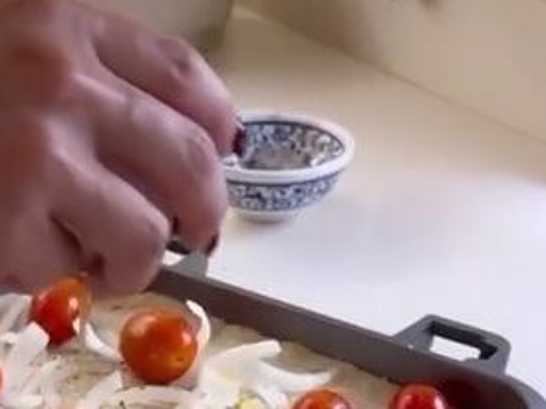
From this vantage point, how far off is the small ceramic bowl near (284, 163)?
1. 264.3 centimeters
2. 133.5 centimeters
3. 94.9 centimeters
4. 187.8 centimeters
2. 133.5 centimeters
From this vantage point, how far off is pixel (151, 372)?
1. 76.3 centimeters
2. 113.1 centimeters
2. 113.1 centimeters
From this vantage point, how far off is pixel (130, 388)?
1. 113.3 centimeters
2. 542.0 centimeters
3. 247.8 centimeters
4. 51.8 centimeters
1. 113.3 centimeters
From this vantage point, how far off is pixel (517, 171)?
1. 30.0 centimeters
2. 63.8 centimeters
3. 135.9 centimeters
3. 135.9 centimeters
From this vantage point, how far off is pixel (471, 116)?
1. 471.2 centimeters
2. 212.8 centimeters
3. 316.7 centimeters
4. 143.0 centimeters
4. 143.0 centimeters
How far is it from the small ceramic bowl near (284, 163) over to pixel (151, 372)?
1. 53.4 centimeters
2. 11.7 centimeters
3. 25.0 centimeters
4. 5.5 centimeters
3. 25.0 centimeters
